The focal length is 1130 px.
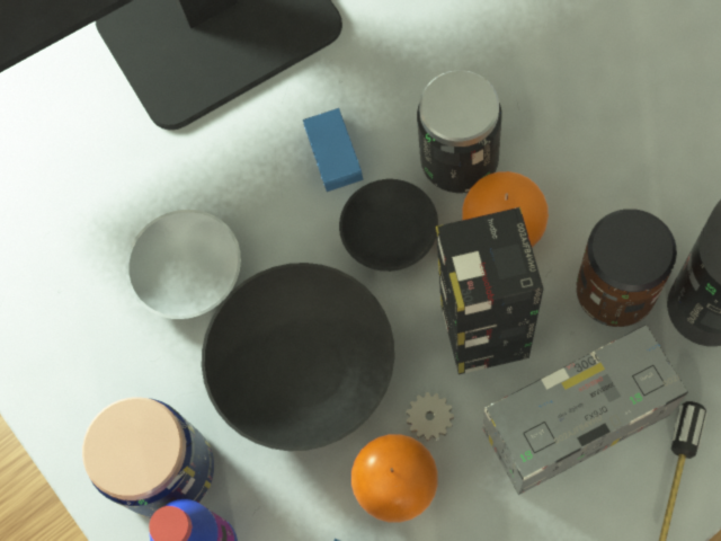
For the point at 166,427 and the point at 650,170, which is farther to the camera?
the point at 650,170

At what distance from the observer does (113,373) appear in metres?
1.055

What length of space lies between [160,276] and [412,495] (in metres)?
0.329

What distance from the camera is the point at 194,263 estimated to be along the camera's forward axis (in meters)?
1.081

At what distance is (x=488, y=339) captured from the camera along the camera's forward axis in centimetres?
93.7

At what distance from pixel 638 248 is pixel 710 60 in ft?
0.924

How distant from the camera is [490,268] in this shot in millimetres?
846

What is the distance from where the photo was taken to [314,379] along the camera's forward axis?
103.2 centimetres

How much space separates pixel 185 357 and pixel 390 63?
35.8 centimetres

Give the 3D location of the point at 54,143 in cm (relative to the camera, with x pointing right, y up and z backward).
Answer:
(-30.7, 12.7, -114.1)

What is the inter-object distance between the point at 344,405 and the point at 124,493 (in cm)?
21.4

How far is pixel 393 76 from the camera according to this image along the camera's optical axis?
1134mm

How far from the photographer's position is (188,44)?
3.790 ft

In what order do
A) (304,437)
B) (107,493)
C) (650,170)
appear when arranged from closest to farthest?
(107,493)
(304,437)
(650,170)

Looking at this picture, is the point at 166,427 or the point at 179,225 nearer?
the point at 166,427

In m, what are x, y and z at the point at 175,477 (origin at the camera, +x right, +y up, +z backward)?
(-0.149, -0.167, -0.915)

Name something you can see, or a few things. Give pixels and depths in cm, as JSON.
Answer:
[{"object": "box", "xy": [488, 289], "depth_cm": 84.1}, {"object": "gear", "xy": [429, 408], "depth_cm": 100.9}, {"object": "screwdriver", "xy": [684, 450], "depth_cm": 96.4}, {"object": "jar", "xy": [459, 130], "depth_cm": 98.2}]

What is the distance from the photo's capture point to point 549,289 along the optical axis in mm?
1046
